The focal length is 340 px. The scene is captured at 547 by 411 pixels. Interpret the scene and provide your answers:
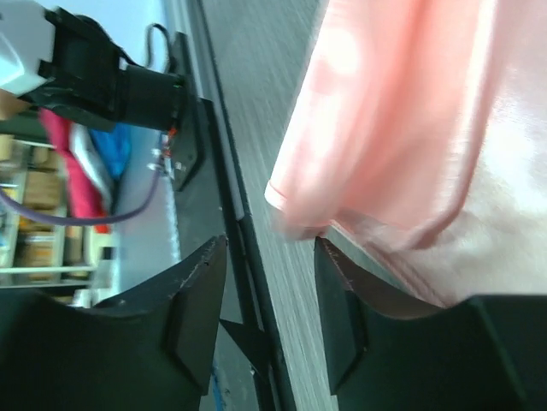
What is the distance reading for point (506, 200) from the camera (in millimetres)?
106

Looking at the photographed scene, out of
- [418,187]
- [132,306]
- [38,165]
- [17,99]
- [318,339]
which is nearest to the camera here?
[132,306]

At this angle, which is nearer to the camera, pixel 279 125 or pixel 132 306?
pixel 132 306

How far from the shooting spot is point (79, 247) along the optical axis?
3024 mm

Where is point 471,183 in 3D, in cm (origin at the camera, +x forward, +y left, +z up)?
(11.4, -6.7, 0.7)

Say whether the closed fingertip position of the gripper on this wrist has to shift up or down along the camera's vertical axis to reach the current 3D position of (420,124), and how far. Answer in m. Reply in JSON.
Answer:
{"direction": "up", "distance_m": 0.049}

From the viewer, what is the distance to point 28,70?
0.259 m

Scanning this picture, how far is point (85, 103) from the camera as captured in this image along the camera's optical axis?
30.5 cm

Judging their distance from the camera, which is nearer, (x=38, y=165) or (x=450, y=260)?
(x=450, y=260)

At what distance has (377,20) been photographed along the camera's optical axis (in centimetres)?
13.8

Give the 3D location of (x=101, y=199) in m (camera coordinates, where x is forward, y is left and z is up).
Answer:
(0.725, 0.378, 0.011)

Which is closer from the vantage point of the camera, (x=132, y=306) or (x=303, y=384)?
(x=132, y=306)

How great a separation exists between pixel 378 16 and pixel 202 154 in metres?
0.222

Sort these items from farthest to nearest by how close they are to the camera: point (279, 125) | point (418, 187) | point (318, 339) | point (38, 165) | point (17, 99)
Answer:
point (38, 165) → point (17, 99) → point (279, 125) → point (318, 339) → point (418, 187)

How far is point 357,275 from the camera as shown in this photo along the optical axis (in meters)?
0.099

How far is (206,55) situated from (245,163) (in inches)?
6.55

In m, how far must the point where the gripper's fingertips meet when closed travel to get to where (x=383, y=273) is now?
0.051

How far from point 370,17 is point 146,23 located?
595mm

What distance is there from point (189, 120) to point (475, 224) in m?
0.300

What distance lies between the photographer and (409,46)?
0.442 feet

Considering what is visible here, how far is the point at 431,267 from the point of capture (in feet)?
0.415

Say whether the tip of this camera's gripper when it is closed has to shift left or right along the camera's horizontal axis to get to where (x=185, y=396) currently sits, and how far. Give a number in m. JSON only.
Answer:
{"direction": "left", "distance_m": 0.020}

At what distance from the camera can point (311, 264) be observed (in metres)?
0.185

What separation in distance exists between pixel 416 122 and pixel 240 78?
0.604 feet

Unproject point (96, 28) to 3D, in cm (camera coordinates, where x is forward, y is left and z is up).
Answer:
(30.9, 16.7, 16.5)

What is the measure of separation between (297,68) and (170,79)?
0.208m

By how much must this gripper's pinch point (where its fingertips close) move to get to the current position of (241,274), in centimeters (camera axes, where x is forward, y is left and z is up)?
(11.2, 2.3, -3.6)
